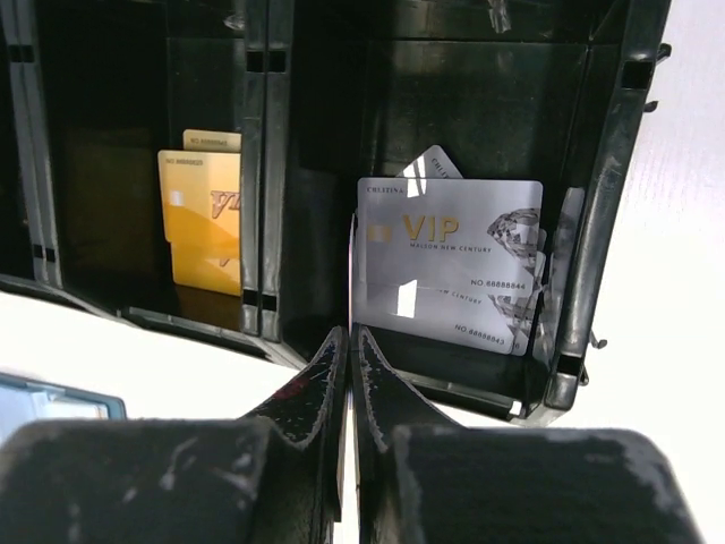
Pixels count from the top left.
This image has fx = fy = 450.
Q1. If the orange-gold credit card @ column 199, row 181 were pushed directly away from the centre of the photo, which way would it move in the image, right or left?
A1. left

Q2. Turning the picture a quarter turn clockwise, is the orange-gold credit card @ column 199, row 181 then above or below the white VIP card @ column 434, row 232?
A2. above

